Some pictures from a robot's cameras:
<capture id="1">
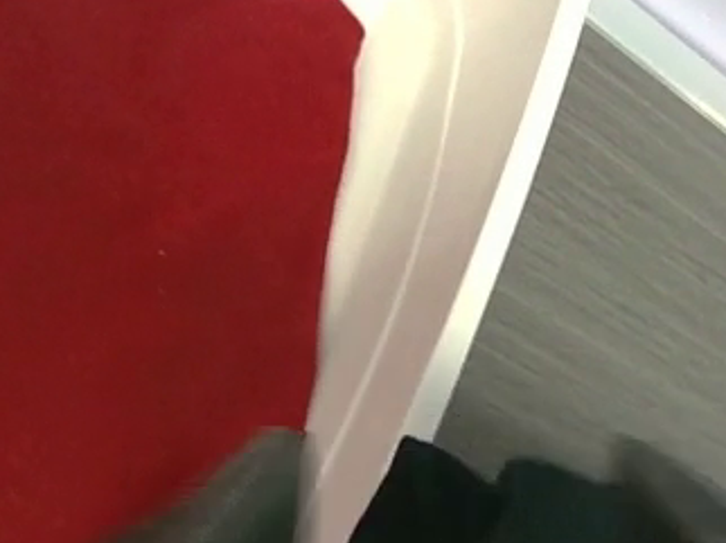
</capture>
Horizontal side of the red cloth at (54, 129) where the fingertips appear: right
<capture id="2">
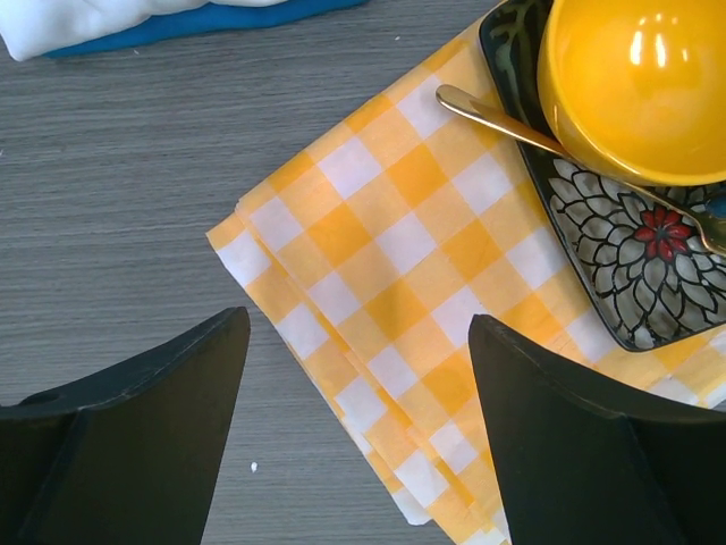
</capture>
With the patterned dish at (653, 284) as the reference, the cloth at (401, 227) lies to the left in the picture.
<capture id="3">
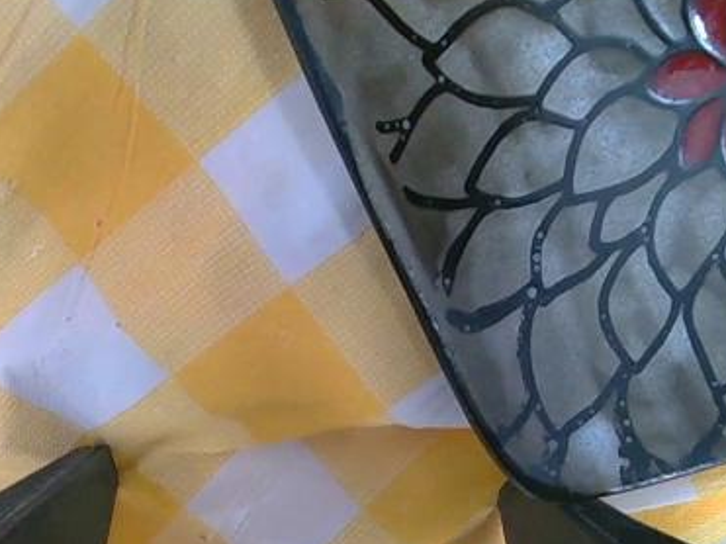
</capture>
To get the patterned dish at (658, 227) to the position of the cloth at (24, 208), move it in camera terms 10.1 centimetres to the left, 0.4 centimetres up and 0.5 centimetres forward.
